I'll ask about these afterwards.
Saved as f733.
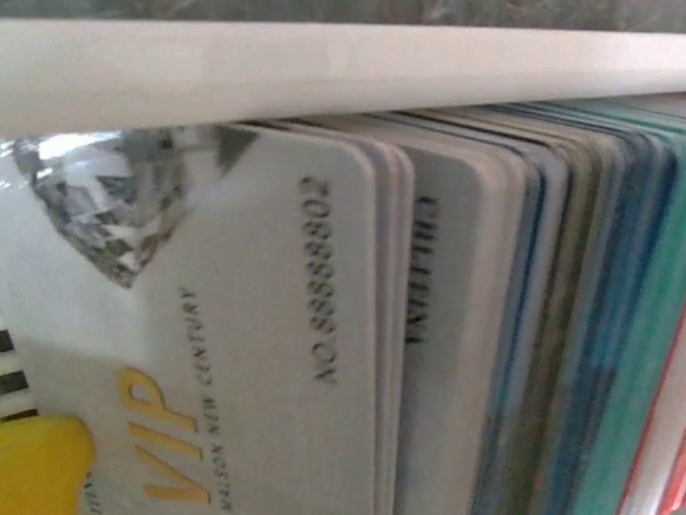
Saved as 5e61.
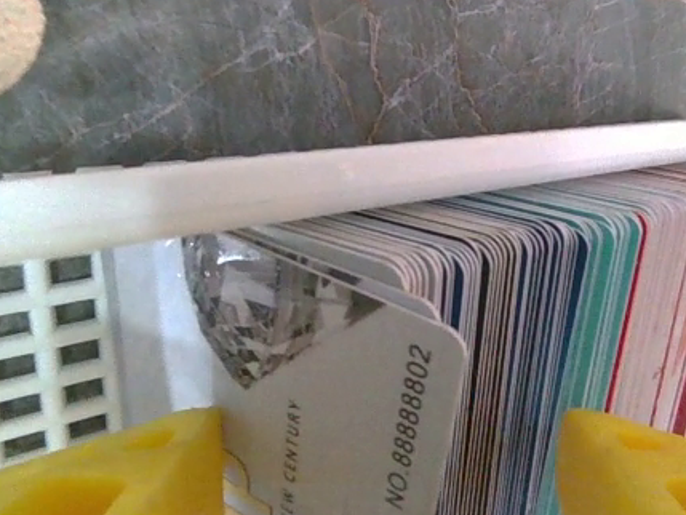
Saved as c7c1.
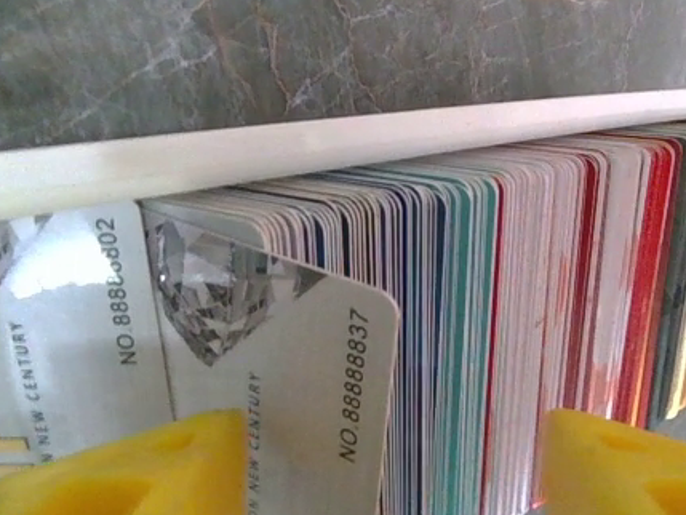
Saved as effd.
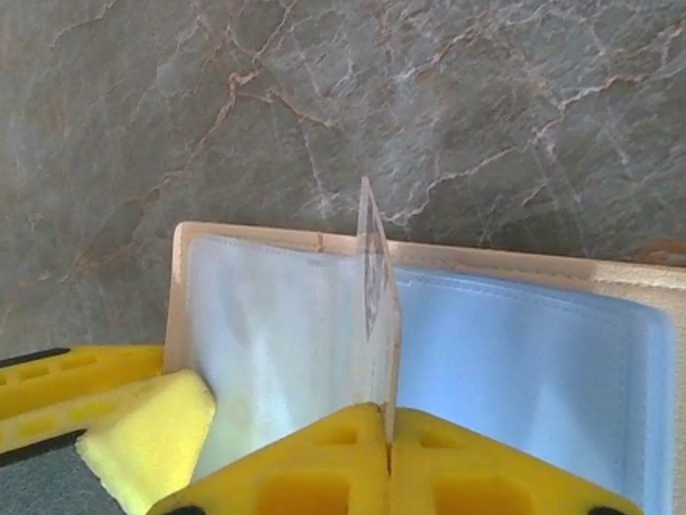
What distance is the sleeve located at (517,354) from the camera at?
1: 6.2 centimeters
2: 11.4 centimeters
2
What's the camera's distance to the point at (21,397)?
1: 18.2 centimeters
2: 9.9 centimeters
1
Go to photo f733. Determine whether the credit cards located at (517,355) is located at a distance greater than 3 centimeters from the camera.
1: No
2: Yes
2
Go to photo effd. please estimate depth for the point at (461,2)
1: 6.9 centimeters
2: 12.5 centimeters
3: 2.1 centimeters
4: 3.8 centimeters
2
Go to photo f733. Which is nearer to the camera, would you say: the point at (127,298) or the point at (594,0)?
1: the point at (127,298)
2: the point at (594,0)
1
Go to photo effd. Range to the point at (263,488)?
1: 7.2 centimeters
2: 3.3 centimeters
1
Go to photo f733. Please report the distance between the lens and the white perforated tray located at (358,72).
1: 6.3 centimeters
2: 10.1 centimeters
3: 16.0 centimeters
1
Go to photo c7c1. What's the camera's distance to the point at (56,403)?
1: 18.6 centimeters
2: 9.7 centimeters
2
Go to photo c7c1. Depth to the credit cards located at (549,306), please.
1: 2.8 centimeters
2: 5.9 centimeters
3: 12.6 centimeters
3
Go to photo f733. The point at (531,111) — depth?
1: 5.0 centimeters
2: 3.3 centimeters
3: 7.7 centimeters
3
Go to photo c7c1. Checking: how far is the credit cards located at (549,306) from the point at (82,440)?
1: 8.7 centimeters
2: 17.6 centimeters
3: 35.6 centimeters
1
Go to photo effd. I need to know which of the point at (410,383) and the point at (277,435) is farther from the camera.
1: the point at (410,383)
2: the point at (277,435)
2
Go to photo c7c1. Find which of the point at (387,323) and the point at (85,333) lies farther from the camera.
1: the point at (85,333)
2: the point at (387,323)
1
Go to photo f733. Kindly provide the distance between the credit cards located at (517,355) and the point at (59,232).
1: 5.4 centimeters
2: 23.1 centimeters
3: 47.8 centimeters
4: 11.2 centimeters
1
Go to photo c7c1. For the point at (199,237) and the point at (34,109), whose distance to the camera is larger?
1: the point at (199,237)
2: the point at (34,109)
2
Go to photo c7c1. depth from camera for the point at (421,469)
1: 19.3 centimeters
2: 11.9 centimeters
2
